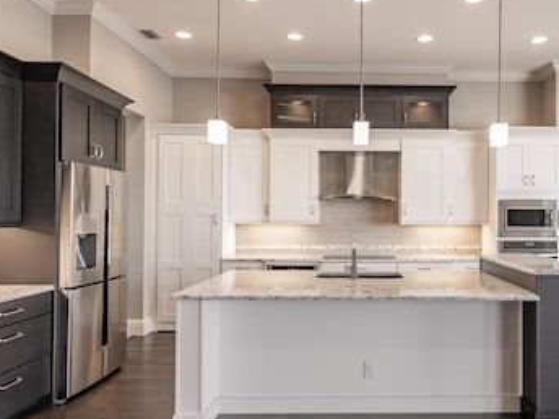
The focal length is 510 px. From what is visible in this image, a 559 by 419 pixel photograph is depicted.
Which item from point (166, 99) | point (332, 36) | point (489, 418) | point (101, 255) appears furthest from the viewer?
point (166, 99)

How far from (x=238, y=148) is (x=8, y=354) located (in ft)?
11.2

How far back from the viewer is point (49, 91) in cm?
400

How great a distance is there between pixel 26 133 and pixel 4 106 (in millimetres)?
239

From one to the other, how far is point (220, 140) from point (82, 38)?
205cm

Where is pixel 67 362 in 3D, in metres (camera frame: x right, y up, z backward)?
(-1.51, -1.13, -4.03)

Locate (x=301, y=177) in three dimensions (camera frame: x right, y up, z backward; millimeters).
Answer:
(288, 371, -6071)

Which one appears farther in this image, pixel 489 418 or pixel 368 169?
pixel 368 169

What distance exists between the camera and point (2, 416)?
3.46 meters

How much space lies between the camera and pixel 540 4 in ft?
13.7

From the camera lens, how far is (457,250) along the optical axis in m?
6.10

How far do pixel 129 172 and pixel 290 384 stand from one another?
3.54 m

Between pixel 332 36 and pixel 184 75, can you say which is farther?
pixel 184 75

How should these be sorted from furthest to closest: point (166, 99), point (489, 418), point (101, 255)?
1. point (166, 99)
2. point (101, 255)
3. point (489, 418)

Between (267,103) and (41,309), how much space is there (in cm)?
384

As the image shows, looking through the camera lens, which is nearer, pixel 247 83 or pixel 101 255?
pixel 101 255

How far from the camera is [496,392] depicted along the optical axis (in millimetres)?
3340

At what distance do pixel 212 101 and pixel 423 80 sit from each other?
2.69 m

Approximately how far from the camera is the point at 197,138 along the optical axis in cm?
617

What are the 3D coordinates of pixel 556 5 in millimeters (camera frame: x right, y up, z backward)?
(2432, 1798, -4170)

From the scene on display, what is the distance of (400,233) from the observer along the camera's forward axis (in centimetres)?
625

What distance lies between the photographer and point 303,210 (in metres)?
6.09

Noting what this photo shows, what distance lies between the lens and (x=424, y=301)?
3197 millimetres
